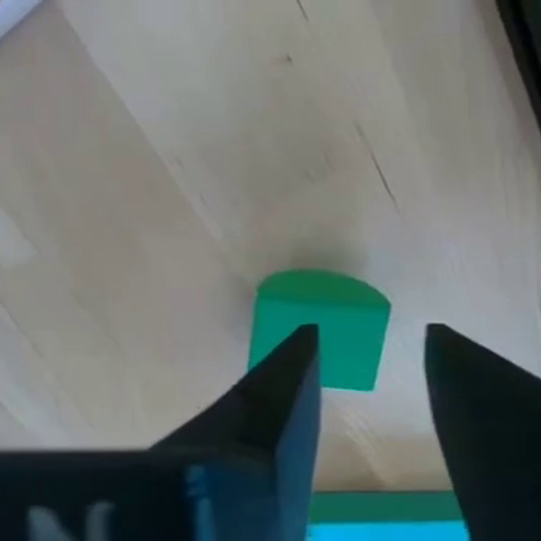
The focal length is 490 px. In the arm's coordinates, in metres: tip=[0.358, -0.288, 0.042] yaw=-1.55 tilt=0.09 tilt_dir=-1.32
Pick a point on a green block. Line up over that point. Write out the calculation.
Green block: pixel (322, 298)
Going straight down, the gripper lands at: (346, 295)
Error right in the image ≈ -0.007 m
Error up in the image ≈ -0.001 m
Image right, in the arm's axes = (cos(yaw), sin(yaw)) = (cos(-1.55), sin(-1.55)) = (0.021, -1.000)
Image up, in the arm's axes = (-sin(yaw), cos(yaw)) = (1.000, 0.021)
Move = error right × image right + error up × image up = -0.007 × (0.021, -1.000) + (-0.001) × (1.000, 0.021) = (-0.001, 0.007) m
New position = tip + move = (0.358, -0.288) + (-0.001, 0.007) = (0.357, -0.281) m
Distance to move = √((-0.001)² + 0.007²) = 0.007 m
Lined up to begin with (within 0.02 m)? 0.007 < 0.02, so yes
